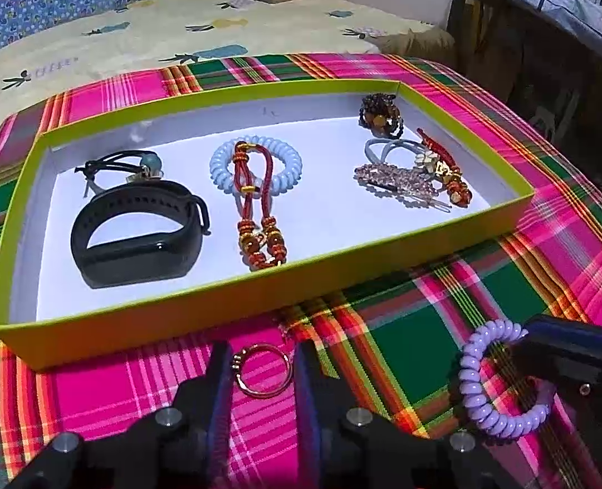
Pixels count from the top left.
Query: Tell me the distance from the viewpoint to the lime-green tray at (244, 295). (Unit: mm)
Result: 117
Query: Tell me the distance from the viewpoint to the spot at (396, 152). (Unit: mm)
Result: 236
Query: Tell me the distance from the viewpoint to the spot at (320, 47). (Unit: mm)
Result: 656
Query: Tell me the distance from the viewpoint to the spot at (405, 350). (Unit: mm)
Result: 135
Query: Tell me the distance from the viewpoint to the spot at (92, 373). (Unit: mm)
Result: 108
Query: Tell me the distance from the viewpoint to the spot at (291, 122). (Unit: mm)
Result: 246
